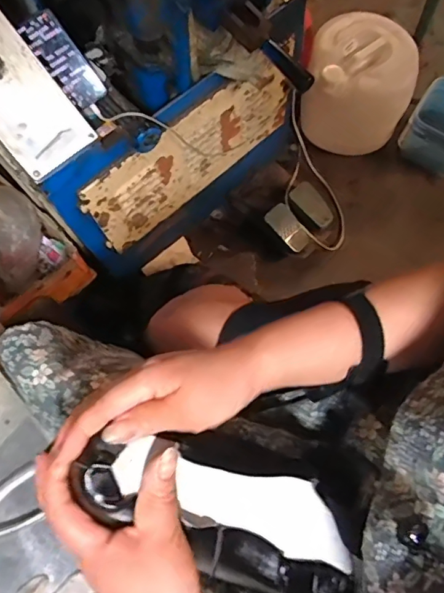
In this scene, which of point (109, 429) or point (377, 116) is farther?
point (377, 116)

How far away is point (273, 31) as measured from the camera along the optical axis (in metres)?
0.944

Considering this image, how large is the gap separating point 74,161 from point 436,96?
114.7cm

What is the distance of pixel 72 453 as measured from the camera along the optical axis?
1.133 feet

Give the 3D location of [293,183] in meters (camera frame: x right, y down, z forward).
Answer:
(0.218, -0.350, 1.420)

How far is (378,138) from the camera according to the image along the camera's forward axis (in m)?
1.404

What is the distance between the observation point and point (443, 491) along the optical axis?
285mm

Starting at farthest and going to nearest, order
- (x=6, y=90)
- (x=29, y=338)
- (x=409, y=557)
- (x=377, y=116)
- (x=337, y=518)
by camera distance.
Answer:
(x=377, y=116), (x=6, y=90), (x=29, y=338), (x=337, y=518), (x=409, y=557)

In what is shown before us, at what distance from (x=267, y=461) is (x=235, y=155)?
0.904 meters

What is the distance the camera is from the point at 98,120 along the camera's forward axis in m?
0.851

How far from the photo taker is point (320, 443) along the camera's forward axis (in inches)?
19.19

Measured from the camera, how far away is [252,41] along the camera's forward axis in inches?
23.14

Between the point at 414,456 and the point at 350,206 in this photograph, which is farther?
the point at 350,206

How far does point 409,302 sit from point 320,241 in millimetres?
1003

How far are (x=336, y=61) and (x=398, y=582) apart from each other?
1.239 metres

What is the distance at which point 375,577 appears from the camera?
30.6 cm

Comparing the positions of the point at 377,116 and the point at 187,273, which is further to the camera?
the point at 377,116

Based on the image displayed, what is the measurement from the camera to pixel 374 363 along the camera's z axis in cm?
39.3

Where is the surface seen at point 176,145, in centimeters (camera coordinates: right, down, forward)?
(-9.3, -31.0, 95.5)

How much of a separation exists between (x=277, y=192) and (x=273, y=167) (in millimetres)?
79

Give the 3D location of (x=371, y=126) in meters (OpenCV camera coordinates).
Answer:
(0.452, -0.514, 1.362)

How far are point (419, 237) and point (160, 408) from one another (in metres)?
1.484

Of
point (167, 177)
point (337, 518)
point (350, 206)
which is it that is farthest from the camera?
point (350, 206)
